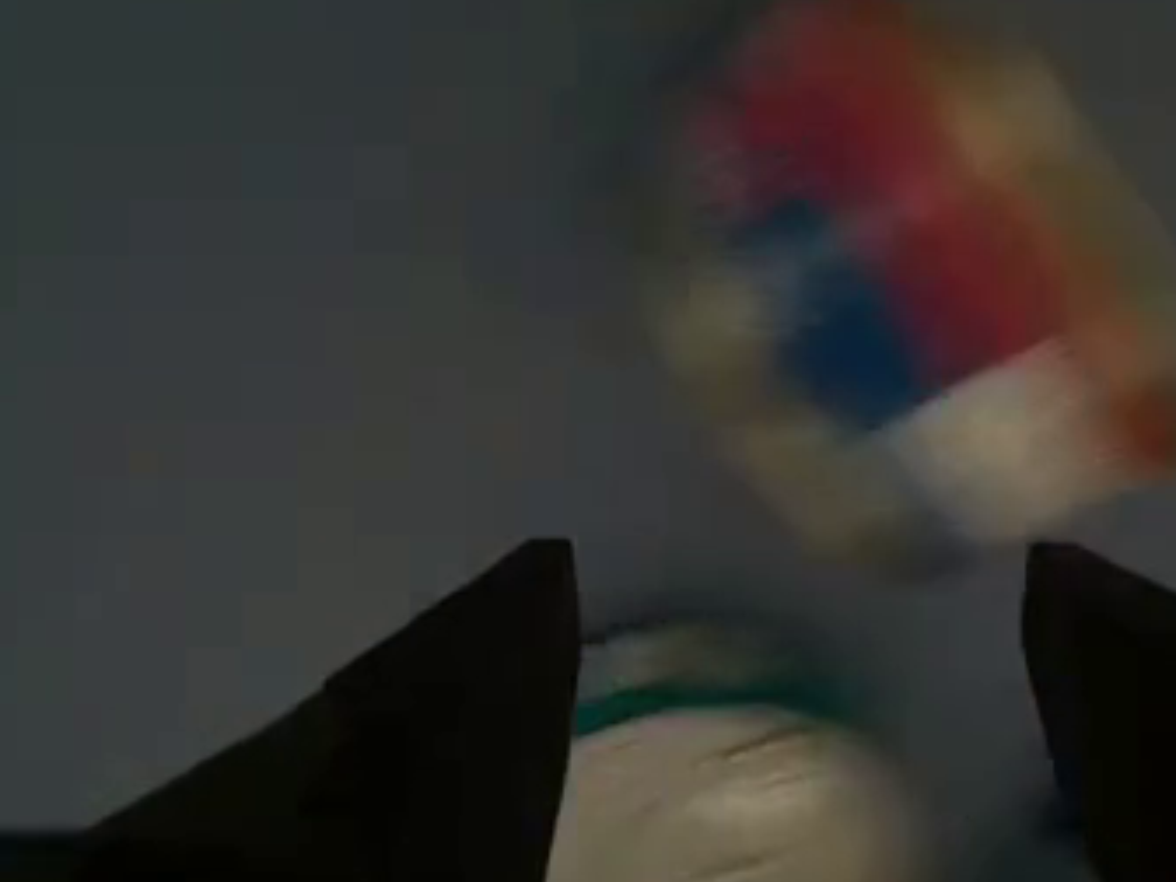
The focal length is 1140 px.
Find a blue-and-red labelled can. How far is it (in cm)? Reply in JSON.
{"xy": [1034, 376], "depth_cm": 14.0}
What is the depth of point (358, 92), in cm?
19.0
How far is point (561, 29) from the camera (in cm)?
18.9
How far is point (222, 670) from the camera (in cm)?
22.6
